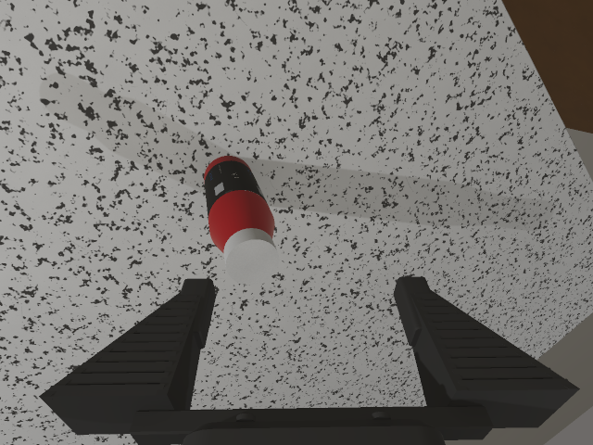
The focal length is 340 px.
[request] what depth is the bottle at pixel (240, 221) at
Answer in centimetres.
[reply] 19.8
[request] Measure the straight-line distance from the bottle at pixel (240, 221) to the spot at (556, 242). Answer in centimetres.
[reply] 49.0
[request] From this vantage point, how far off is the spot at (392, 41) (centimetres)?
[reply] 28.7
